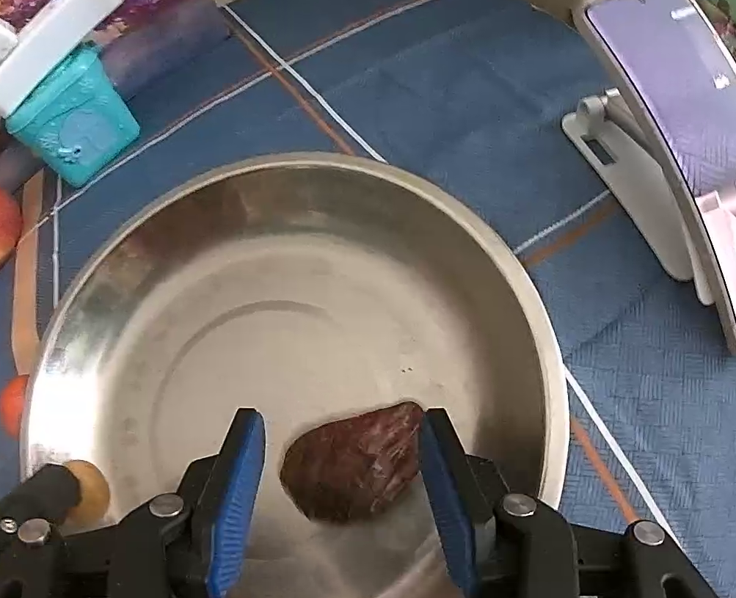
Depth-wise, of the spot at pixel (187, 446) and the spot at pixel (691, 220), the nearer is the spot at pixel (691, 220).
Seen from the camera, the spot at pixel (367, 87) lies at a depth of 254 mm.
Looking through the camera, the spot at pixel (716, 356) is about 149 mm away.
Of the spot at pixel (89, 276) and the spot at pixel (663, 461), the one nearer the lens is the spot at pixel (663, 461).
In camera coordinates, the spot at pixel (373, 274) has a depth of 193 mm.
